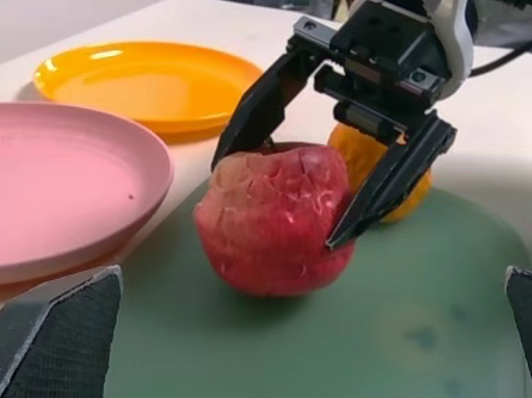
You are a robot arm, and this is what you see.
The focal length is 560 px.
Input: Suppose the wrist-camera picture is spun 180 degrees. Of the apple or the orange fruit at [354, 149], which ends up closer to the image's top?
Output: The apple.
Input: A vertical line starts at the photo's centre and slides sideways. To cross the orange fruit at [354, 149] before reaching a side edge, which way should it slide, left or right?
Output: Right.
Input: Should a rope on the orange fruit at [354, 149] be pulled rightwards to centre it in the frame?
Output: No.
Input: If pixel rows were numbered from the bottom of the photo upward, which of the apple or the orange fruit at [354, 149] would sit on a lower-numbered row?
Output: The apple.
